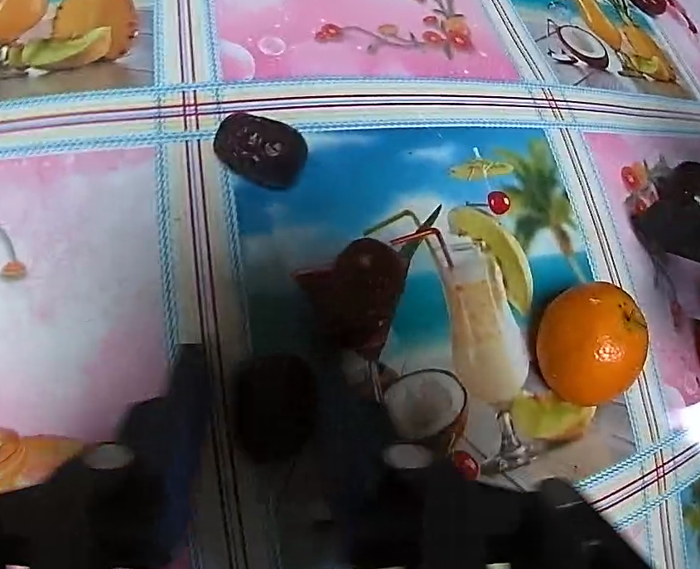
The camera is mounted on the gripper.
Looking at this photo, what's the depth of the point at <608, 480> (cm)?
~14.8 centimeters
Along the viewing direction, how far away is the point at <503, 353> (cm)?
~15.2 centimeters
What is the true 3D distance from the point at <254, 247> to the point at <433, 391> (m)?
~0.065 meters
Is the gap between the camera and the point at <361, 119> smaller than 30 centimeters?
yes
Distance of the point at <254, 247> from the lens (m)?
~0.142 meters
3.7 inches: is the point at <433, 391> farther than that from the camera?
yes
